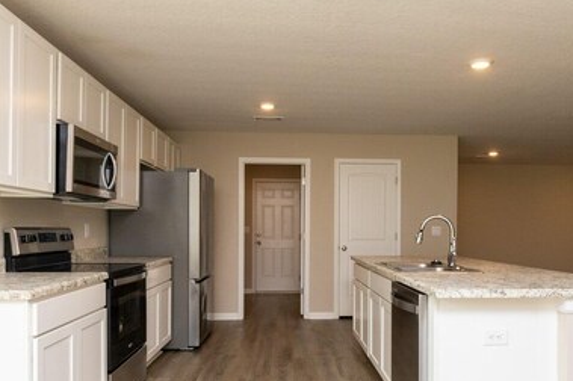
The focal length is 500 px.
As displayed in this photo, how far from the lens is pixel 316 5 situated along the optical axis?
270 cm

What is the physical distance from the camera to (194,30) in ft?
10.0

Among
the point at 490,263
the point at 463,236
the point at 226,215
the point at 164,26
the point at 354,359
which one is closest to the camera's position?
the point at 164,26

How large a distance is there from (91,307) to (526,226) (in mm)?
8051

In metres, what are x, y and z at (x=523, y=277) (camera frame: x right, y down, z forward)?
(1.27, 0.47, 2.56)

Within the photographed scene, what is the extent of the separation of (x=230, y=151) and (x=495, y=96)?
3.09m

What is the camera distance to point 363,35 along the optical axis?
10.1 feet

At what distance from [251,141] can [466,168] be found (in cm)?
454

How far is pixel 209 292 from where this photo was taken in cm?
512

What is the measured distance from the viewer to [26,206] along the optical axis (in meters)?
3.20

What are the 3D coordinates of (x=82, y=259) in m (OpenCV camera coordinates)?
(-1.60, 0.55, 3.98)

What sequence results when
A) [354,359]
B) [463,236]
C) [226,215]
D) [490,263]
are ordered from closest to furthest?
[490,263] < [354,359] < [226,215] < [463,236]

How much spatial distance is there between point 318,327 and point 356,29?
3580 mm

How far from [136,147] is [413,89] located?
7.88ft

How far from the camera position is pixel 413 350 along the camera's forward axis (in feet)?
7.94

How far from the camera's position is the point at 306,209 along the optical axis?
239 inches

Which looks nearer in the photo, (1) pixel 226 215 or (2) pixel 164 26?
(2) pixel 164 26

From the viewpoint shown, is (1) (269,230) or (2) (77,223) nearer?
(2) (77,223)

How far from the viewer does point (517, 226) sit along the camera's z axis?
8.71 metres

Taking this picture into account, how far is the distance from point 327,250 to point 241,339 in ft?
5.45

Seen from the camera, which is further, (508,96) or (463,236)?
(463,236)

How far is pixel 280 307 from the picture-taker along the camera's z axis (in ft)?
22.9

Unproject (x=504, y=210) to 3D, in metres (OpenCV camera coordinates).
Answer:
(3.93, 0.38, 8.74)
